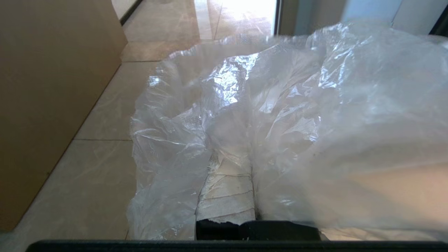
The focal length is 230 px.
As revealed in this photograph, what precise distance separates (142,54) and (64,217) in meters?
1.05

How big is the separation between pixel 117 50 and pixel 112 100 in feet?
1.46

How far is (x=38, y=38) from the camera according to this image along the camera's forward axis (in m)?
0.85

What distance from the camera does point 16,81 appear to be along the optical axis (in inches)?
30.13

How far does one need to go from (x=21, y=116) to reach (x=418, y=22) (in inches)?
47.47

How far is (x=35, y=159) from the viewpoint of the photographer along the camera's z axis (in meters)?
0.83

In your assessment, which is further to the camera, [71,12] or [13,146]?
[71,12]

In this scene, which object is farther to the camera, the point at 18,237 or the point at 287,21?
the point at 287,21

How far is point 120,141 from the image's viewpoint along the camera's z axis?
99.9cm

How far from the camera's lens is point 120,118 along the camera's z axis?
1.09 metres

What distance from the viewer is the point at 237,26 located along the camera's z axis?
1642 mm

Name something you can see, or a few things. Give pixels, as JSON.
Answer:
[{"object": "trash bag", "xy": [287, 104]}]

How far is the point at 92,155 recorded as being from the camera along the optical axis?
0.96 meters

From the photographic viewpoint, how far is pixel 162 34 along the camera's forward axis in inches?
64.68

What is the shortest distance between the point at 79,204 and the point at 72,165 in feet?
0.65

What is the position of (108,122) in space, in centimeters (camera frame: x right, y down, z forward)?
(-55.7, -2.3, 108.1)

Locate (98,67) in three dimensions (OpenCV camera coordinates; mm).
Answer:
(-670, -315, 1193)

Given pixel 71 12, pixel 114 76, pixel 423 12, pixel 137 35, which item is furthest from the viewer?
pixel 137 35
